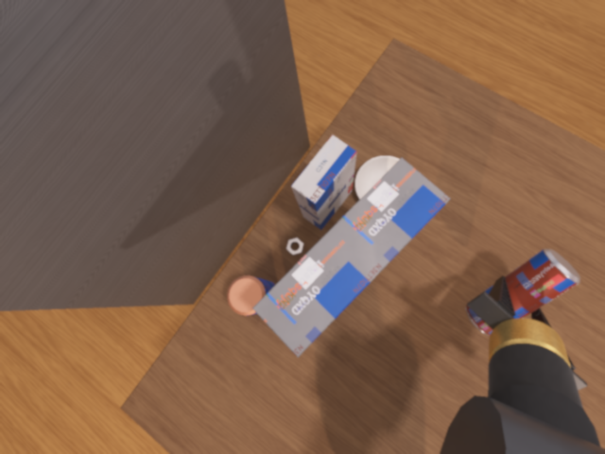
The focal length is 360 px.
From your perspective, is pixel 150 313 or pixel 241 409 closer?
pixel 241 409

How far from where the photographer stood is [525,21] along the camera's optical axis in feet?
5.300

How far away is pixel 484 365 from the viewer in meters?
0.558

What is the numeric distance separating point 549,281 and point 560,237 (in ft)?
0.682

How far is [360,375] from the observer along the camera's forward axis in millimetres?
572

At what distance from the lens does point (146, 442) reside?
141.2 cm

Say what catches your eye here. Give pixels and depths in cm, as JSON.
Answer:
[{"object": "can", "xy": [534, 285], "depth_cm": 43.7}, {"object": "box", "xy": [350, 255], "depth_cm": 32.4}]

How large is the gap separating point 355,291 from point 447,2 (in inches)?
73.25

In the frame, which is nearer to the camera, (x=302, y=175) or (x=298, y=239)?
(x=302, y=175)

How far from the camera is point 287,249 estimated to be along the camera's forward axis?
2.004 feet

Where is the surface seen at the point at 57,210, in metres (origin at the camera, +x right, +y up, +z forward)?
(-0.424, 0.029, 0.618)

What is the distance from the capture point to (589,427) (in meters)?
0.252

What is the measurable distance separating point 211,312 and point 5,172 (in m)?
0.362

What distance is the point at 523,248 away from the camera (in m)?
0.588

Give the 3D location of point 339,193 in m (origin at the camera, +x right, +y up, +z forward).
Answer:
(0.057, 0.052, 0.548)

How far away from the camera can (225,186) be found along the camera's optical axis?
111.3cm

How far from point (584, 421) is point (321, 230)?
16.87 inches

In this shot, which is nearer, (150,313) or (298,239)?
(298,239)
